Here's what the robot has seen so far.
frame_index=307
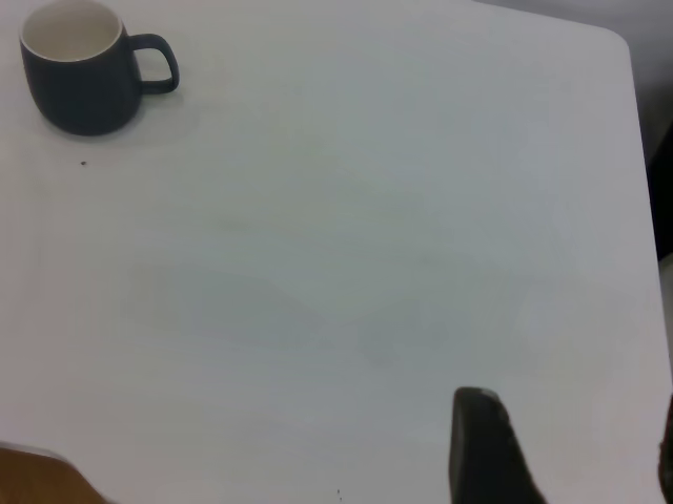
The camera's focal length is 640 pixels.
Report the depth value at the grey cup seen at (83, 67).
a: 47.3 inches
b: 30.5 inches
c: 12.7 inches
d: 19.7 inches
d
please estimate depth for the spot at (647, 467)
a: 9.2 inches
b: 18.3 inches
b
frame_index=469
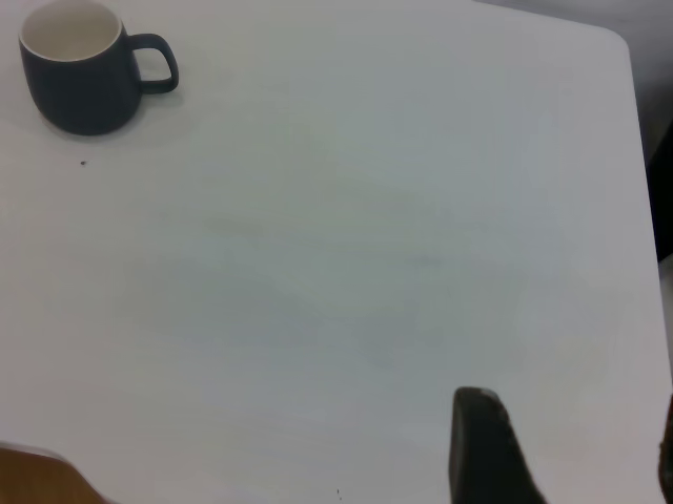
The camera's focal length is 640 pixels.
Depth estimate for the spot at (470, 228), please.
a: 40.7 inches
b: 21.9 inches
b
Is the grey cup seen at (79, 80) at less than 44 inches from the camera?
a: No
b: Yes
b
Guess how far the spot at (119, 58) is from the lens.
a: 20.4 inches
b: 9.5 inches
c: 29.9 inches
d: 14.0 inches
a
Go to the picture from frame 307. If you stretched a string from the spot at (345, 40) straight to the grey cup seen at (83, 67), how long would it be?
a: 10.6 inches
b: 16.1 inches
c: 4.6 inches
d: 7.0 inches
a
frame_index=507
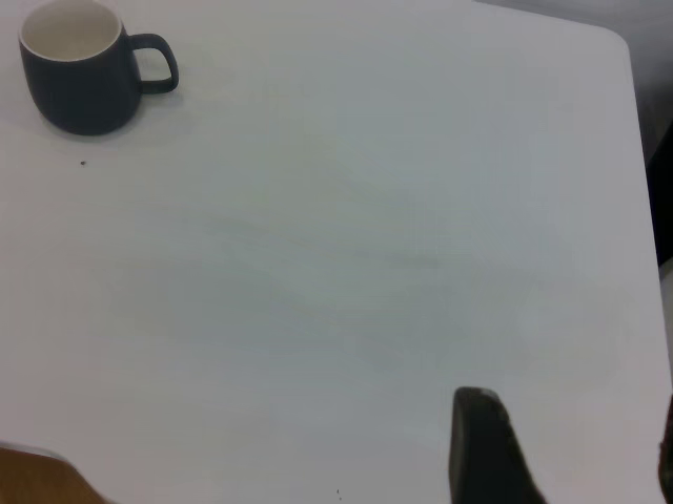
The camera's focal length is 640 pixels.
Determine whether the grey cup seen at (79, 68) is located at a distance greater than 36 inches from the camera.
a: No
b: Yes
a
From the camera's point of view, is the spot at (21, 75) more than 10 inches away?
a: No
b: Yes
b
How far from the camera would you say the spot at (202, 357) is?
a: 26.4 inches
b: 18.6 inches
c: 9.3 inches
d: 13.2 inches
b
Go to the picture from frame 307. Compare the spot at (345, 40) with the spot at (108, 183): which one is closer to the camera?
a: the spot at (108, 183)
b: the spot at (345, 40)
a
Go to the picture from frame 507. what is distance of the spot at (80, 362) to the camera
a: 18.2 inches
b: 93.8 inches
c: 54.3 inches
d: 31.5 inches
a
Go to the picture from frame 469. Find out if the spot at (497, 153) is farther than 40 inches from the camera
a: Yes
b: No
b
